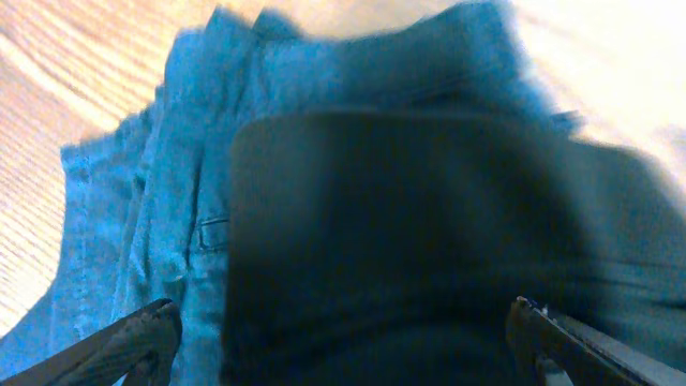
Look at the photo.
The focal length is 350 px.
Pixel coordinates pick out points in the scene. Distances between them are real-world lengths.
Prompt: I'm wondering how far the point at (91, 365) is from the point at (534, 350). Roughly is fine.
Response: They're about 0.10 m apart.

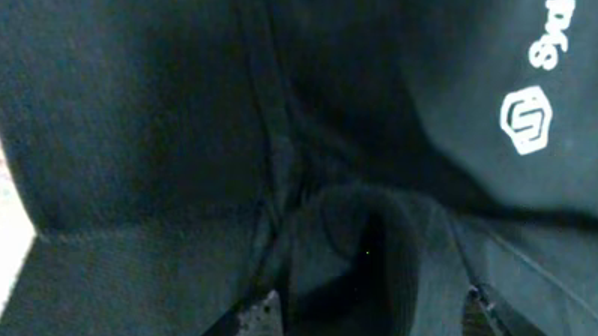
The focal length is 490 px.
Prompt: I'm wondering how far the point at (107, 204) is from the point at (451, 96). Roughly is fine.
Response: They're about 0.11 m apart.

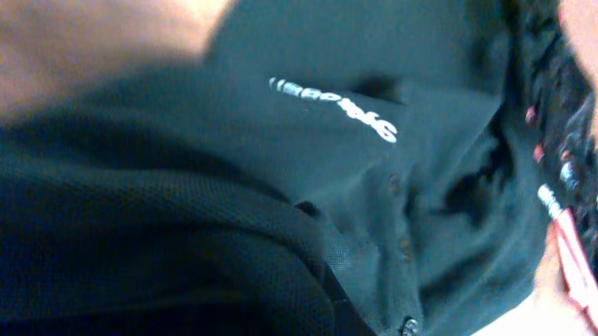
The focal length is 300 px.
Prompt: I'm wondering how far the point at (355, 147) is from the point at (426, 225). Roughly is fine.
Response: They're about 0.09 m apart.

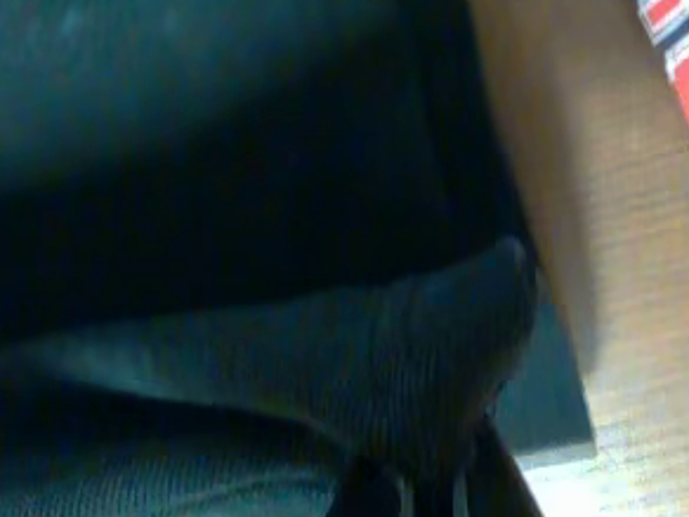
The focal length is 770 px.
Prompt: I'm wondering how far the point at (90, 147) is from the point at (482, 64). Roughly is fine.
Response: They're about 0.09 m apart.

